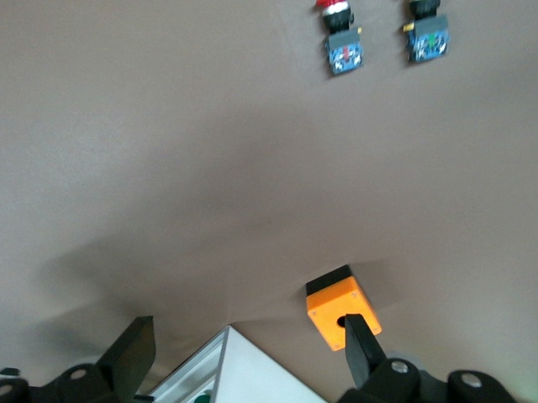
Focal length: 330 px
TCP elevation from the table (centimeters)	27.5
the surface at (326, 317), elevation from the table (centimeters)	6.1
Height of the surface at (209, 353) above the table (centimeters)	2.3
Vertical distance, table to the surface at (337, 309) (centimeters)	6.1
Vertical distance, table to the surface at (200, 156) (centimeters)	0.0
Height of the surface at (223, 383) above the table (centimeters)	11.0
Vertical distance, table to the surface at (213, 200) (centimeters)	0.0
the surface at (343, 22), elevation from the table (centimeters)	2.4
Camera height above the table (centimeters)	40.6
